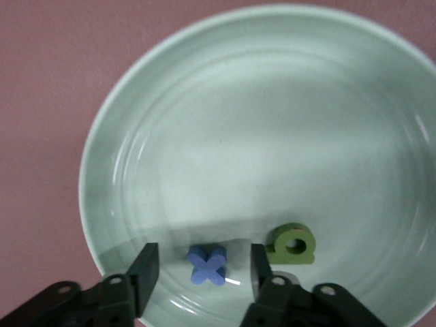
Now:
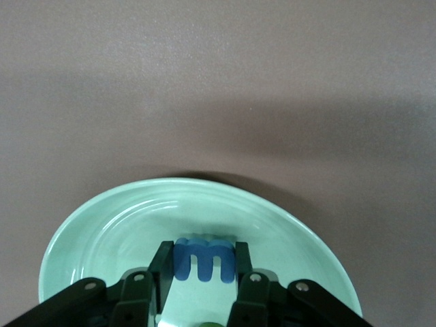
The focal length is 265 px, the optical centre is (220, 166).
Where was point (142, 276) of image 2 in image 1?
on the gripper
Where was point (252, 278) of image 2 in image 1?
on the gripper
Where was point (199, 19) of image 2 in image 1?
out of view
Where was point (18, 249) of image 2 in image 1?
[49, 215]
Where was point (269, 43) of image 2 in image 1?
out of view
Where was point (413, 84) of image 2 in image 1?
out of view
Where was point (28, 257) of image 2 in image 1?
[62, 221]
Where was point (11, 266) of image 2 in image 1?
[47, 237]
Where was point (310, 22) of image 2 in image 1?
out of view
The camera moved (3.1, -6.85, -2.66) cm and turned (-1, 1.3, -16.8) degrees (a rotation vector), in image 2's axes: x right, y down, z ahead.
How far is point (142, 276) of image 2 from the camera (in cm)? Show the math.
Same point in image 1: it moves with the camera, so can't triangulate
Depth by eye ≈ 11.7 cm
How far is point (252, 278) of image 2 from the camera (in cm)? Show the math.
Same point in image 1: it moves with the camera, so can't triangulate
Depth by eye ≈ 11.6 cm
